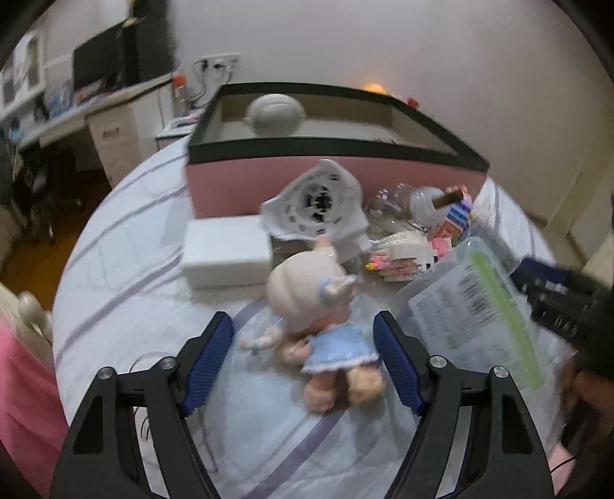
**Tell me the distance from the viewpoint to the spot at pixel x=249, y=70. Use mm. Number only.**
1019

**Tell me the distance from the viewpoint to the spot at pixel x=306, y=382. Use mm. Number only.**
99

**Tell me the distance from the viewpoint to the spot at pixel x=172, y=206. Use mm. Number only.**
170

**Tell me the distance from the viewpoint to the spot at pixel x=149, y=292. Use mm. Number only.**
119

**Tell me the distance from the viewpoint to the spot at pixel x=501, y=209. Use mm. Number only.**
228

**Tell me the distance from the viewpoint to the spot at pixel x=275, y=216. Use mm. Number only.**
138

